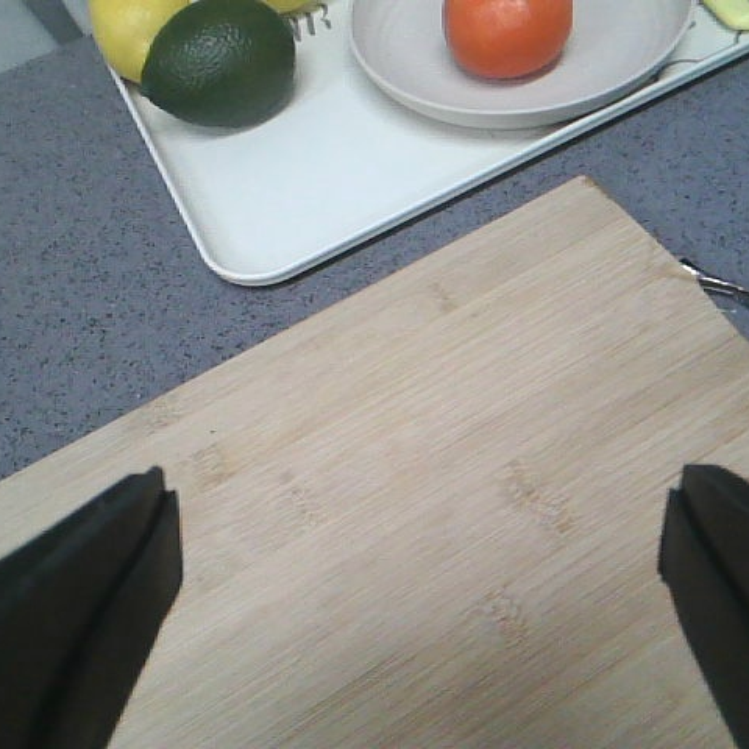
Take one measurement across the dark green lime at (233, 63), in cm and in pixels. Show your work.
True span ≈ 7.9 cm
Edge pixels: (145, 63), (294, 63)
Span in pixels = 294 - 145 = 149 px
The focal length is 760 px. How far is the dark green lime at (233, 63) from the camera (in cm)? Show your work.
Depth = focal length × true span / span in pixels = 760 × 7.9 / 149 = 40.3 cm
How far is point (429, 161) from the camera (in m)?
0.417
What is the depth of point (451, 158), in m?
0.417
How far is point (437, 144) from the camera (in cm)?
42.5
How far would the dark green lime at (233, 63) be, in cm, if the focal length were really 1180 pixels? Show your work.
Depth = focal length × true span / span in pixels = 1180 × 7.9 / 149 = 62.6 cm
